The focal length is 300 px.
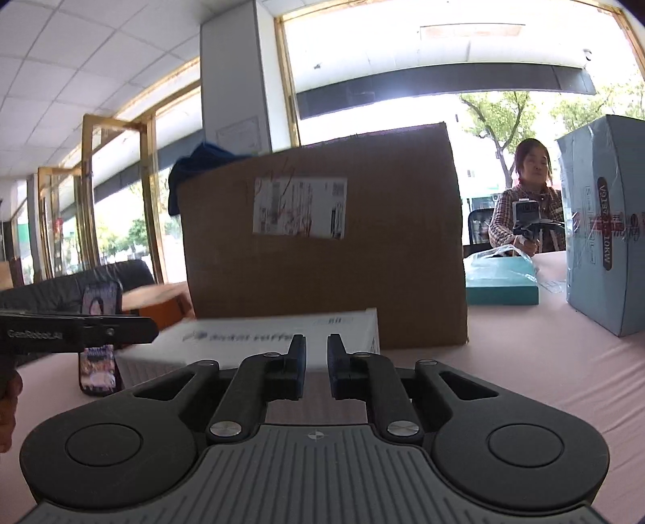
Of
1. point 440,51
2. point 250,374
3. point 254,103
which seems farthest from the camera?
point 440,51

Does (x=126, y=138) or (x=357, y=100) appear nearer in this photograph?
(x=126, y=138)

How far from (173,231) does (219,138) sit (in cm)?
127.2

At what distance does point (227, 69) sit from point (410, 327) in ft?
6.893

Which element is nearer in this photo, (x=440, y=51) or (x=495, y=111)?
(x=440, y=51)

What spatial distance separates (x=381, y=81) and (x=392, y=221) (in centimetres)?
357.9

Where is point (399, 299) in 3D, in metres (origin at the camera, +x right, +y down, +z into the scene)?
(0.107, 0.036, 0.369)

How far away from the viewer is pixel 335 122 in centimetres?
338.4

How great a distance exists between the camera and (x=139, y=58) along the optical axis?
5.909 feet

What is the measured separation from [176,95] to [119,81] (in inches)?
25.02

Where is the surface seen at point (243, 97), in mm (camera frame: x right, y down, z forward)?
(-458, -1122, 1693)

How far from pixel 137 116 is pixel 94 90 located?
0.620 metres

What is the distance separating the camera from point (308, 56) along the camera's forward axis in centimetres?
252.1

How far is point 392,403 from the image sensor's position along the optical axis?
0.216 ft

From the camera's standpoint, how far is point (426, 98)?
3.056 metres

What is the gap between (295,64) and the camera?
2.652 m

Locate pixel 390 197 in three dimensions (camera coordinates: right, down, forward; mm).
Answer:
(93, -89, 354)

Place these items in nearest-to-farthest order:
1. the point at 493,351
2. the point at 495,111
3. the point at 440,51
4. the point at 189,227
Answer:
the point at 493,351 < the point at 189,227 < the point at 440,51 < the point at 495,111

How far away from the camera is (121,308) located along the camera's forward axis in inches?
14.42

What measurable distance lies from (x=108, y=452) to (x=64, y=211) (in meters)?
4.519

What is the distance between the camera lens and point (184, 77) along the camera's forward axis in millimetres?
2296

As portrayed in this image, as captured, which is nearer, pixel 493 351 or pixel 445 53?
pixel 493 351

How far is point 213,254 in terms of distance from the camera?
44.6cm
